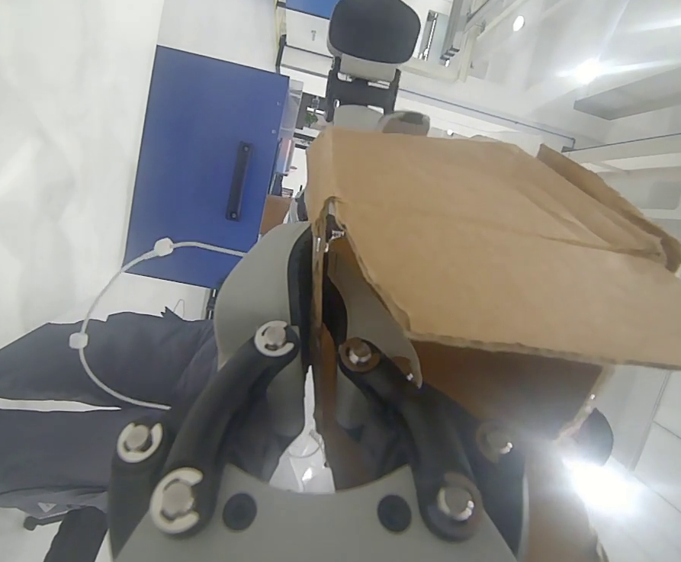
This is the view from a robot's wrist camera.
The carton @ (x=493, y=254) is at a depth of 9.2 cm.
Seen from the camera, the spot at (x=511, y=91) lies at a depth of 590.7 cm.
The estimated depth of the spot at (x=225, y=416) from the camera is 7.4 cm.
From the viewpoint of this photo, the spot at (x=163, y=197) is 62.3 cm away.
The spot at (x=631, y=36) is at a depth of 419.1 cm.
A straight line from the carton @ (x=493, y=254) to the spot at (x=225, y=416) would be 7.3 cm long.
In the depth comparison of the spot at (x=78, y=528) and the spot at (x=203, y=473), the closer one is the spot at (x=203, y=473).
